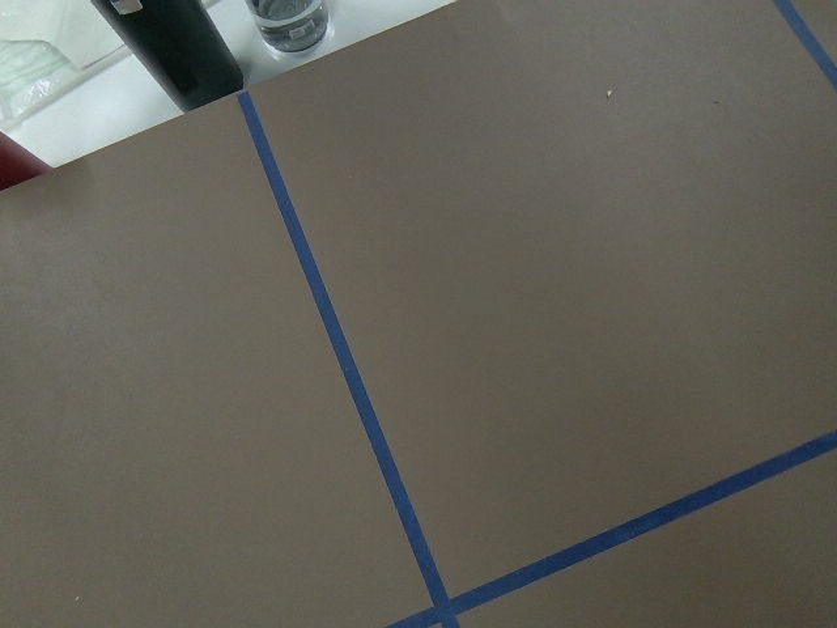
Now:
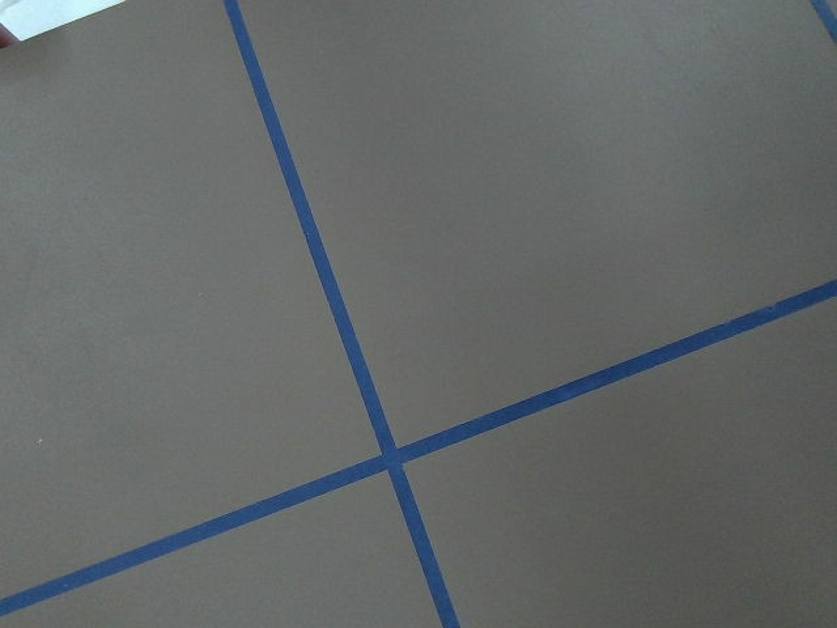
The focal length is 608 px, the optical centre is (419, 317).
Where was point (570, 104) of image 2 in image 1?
[608, 222]
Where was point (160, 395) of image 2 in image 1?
[198, 546]
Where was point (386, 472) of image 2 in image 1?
[439, 625]
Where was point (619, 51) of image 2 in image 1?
[655, 165]
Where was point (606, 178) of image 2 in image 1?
[650, 300]
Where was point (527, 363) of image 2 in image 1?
[581, 501]
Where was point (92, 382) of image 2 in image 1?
[127, 533]
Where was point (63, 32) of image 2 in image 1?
[86, 161]
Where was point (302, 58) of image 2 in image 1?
[331, 182]
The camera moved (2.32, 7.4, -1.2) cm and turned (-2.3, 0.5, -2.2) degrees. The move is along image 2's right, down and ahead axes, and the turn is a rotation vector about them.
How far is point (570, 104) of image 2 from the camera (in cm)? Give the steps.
In image 1: (608, 222)
Lens distortion: small
Without the rotation = (608, 222) rotated by (2.3, -0.5, 2.2) degrees = (607, 204)
Shift in y = 204 - 104 = 100 px
Pixels from centre = 204 - 317 = -113 px
Depth = (focal length * move down - pixels from centre * move ahead) / shift = (608 * 7.4 - (-113) * (-1.2)) / 100 = (4499.2 - 135.6) / 100 = 4363.6 / 100 = 43.6 cm
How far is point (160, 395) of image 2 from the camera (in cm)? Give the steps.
In image 1: (198, 546)
Lens distortion: small
Without the rotation = (198, 546) rotated by (2.3, -0.5, 2.2) degrees = (187, 511)
Shift in y = 511 - 395 = 116 px
Pixels from centre = 511 - 317 = 194 px
Depth = (focal length * move down - pixels from centre * move ahead) / shift = (608 * 7.4 - 194 * (-1.2)) / 116 = (4499.2 - (-232.8)) / 116 = 4732 / 116 = 40.8 cm
